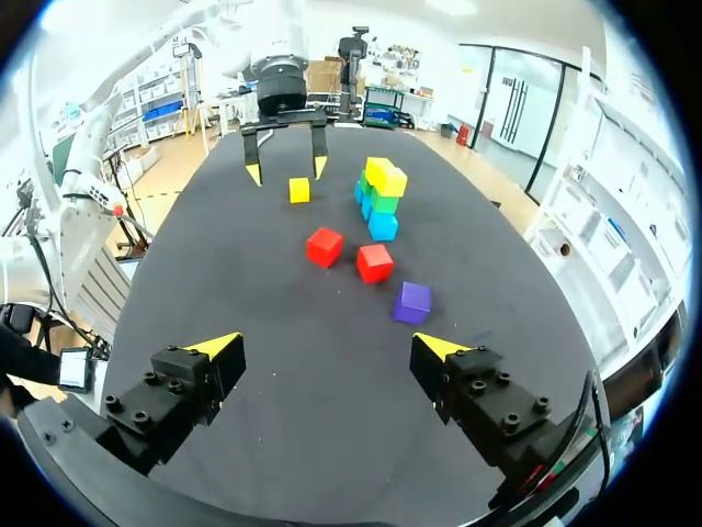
Prompt: which of the spot at [347, 184] and the spot at [389, 368] does the camera see from farther away
Reply in plain English.
Response: That's the spot at [347, 184].

Prompt: Determine whether the spot at [341, 455] or the spot at [258, 169] is closer to the camera. Reply in plain English.
Response: the spot at [341, 455]

Prompt: Tell me if the spot at [163, 213] is nearer to the camera than 300 cm.
Response: yes

Prompt: Estimate the camera's range to the spot at [438, 157]. Reply in plain English.
Response: Depth: 60.6 cm.

Prompt: Measure how far the spot at [438, 157] and the spot at [258, 169] are from each other. Reply in plain English.
Response: Just about 53.8 cm.

Prompt: Find the real distance, not the image one, between the spot at [395, 71] and the spot at [163, 213]. Reply in plain English.
Response: Around 452.9 cm.

